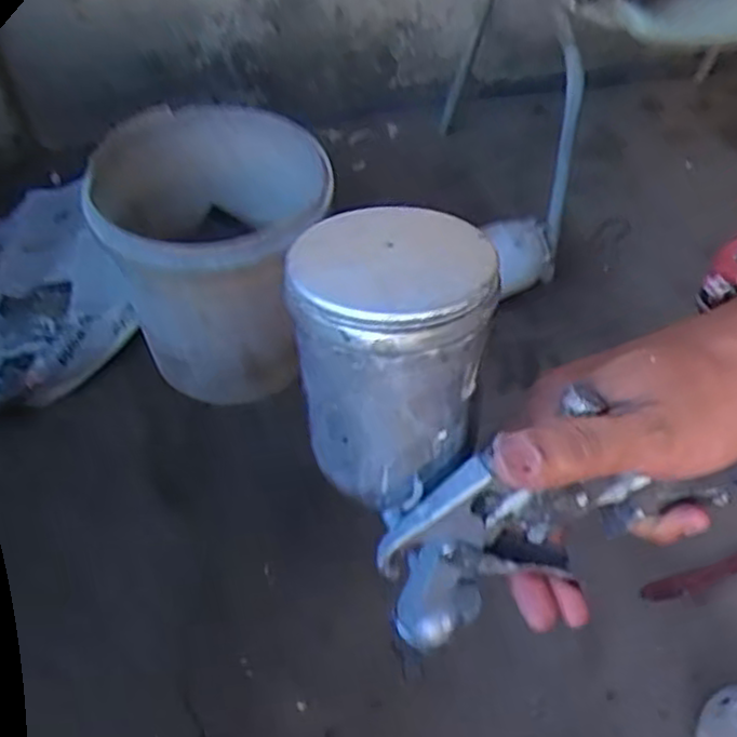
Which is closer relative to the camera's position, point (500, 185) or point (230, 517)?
point (230, 517)

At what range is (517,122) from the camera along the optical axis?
1.451m

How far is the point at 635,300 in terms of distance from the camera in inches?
48.41

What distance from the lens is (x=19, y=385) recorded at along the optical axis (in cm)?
104.6

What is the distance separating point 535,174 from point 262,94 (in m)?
0.500

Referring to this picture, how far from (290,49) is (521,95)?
47.0 centimetres

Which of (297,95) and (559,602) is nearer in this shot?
(559,602)

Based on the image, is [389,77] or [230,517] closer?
[230,517]

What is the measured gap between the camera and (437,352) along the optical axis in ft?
0.913

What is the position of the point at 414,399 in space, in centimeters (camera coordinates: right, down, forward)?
(1.7, 1.1, 29.2)

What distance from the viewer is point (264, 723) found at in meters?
0.849

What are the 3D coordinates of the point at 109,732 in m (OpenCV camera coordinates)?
(-0.273, 0.384, 0.837)

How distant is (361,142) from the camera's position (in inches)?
54.08

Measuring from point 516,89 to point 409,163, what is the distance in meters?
0.276

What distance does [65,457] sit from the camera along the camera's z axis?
0.993m

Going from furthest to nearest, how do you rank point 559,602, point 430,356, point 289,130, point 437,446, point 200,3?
point 200,3, point 289,130, point 559,602, point 437,446, point 430,356

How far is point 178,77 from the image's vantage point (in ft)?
3.998

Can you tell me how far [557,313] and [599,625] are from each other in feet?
1.598

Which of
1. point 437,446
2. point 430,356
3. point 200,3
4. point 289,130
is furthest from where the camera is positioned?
point 200,3

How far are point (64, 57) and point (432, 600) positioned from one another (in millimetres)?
1006

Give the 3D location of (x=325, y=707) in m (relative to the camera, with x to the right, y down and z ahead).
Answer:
(-0.046, 0.365, 0.854)

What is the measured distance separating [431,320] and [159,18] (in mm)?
1000

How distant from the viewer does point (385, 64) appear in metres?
1.354
